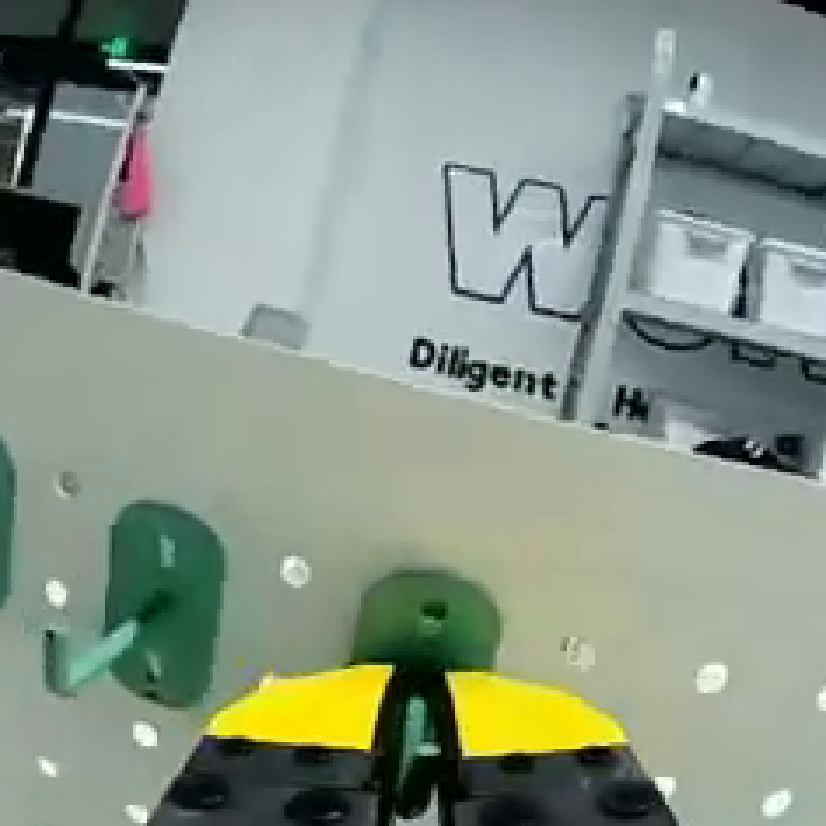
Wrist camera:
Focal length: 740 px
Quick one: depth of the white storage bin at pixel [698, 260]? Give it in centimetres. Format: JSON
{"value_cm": 191.9}

